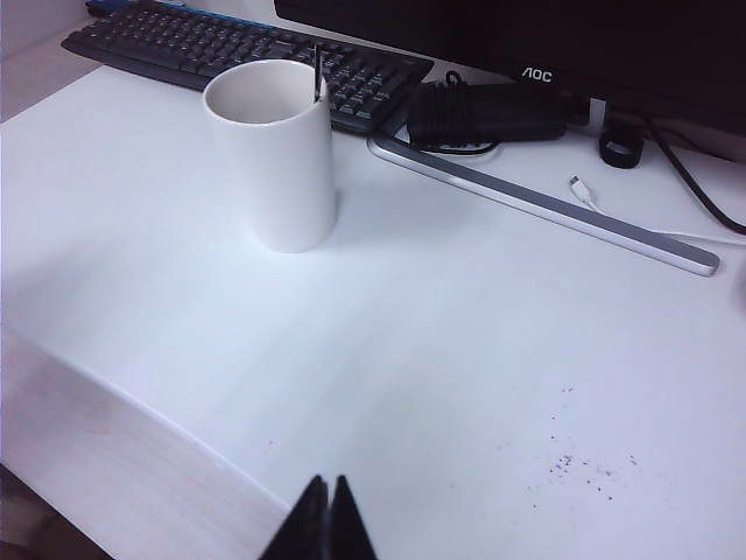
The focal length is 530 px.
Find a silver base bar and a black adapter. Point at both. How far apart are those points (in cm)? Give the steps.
Silver base bar: pixel (548, 210), depth ≈ 44.0 cm
Black adapter: pixel (490, 111), depth ≈ 49.9 cm
Gap across the image ≈ 10.7 cm
Depth gap = 49.9 - 44.0 = 5.9 cm
Total distance = sqrt(gap across the image^2 + depth gap^2) = sqrt(10.7^2 + 5.9^2) = 12.2 cm
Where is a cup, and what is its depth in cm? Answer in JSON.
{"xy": [280, 158], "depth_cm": 35.7}
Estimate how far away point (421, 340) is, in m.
0.37
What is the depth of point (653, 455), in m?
0.31
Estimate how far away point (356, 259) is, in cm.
42.1
